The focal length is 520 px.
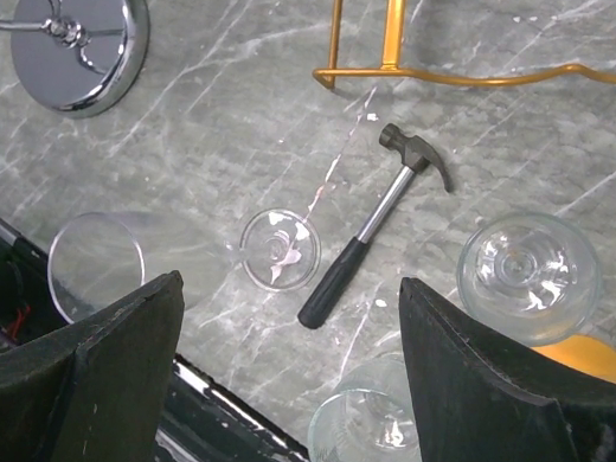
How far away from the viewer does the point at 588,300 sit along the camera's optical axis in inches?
13.49

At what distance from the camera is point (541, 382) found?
7.4 centimetres

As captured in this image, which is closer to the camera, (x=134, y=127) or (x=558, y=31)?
(x=558, y=31)

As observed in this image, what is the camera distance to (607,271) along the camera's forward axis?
13.53 inches

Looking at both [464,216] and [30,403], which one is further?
[464,216]

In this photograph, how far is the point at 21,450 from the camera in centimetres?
6.7

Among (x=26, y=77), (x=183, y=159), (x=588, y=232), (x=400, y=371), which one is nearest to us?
(x=588, y=232)

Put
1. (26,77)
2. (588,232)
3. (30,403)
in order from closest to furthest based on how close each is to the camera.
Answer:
(30,403) → (588,232) → (26,77)

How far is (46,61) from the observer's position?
47.4 centimetres

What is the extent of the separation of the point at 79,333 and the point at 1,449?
0.119ft

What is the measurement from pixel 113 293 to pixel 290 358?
0.22 metres

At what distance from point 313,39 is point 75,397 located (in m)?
0.38

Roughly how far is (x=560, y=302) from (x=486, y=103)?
148 mm

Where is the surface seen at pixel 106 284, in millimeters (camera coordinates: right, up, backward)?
(-88, -23, -224)

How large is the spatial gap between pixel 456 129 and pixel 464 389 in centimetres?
31.7

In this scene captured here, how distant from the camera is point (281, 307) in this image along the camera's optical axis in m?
0.42

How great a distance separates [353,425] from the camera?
0.39 metres

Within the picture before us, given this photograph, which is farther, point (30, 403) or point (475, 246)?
point (475, 246)

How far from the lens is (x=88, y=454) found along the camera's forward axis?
0.09 metres

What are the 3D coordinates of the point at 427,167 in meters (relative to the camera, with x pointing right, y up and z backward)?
(0.088, 0.047, -0.381)

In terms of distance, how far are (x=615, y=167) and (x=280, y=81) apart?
0.25 m

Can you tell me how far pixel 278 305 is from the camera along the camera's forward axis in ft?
1.38

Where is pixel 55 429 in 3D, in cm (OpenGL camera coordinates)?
(-3.7, -2.9, -7.6)
